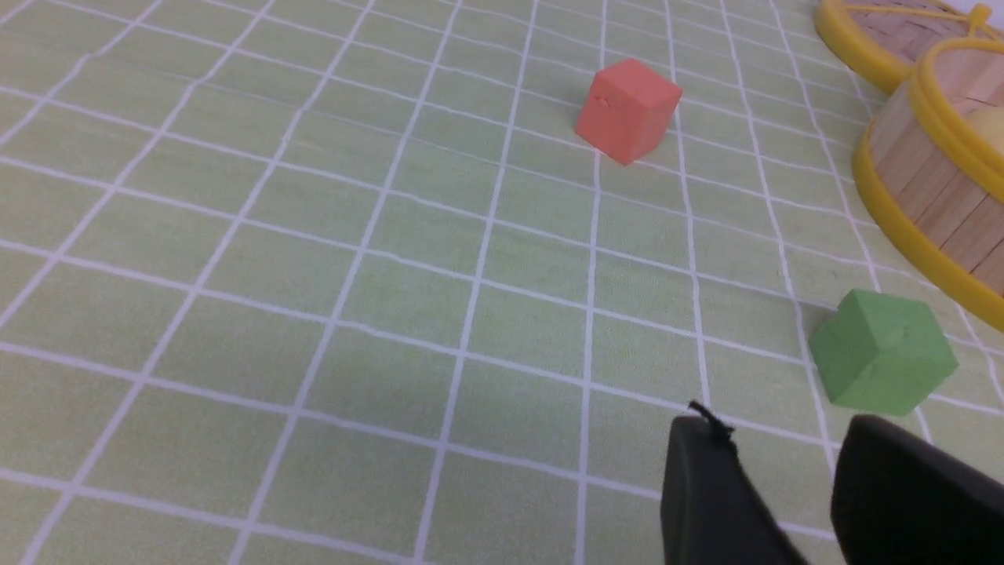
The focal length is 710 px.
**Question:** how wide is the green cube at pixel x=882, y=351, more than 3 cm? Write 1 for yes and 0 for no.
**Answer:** 1

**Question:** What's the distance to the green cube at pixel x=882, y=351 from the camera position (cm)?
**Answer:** 26.4 cm.

